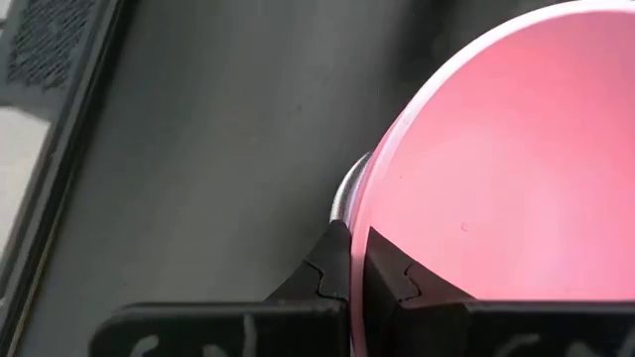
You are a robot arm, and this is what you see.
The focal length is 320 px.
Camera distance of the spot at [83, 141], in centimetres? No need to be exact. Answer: Looking through the camera, the spot at [83, 141] is about 31 cm away.
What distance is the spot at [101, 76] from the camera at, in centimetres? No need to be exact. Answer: The distance from the camera to the spot at [101, 76] is 31 cm.
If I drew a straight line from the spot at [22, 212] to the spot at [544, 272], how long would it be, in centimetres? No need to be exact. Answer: The distance separating the spot at [22, 212] and the spot at [544, 272] is roughly 40 cm.
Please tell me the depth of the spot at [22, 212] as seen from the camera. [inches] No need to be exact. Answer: The camera is separated from the spot at [22, 212] by 11 in.
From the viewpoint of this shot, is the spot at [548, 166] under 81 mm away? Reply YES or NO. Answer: NO
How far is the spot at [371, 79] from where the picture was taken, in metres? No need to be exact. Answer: The camera is separated from the spot at [371, 79] by 0.34 m.
